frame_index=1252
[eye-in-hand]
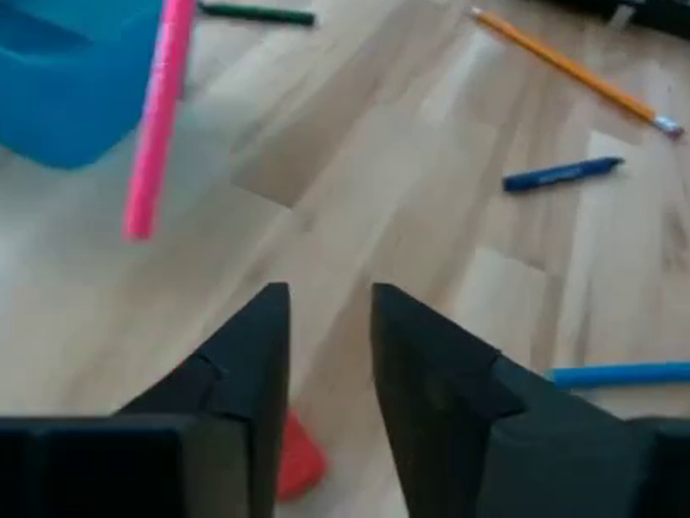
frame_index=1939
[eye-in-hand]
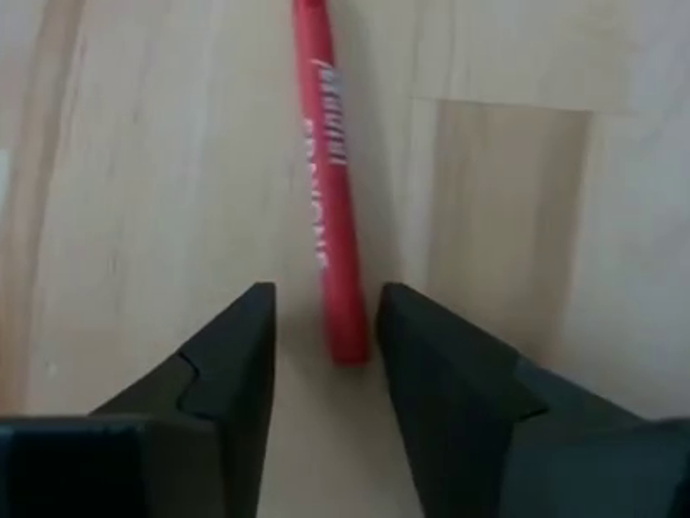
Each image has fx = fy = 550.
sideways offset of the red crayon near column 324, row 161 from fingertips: 0.3 centimetres left
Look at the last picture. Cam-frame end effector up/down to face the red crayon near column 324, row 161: up
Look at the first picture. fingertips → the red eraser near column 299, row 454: 10.1 centimetres
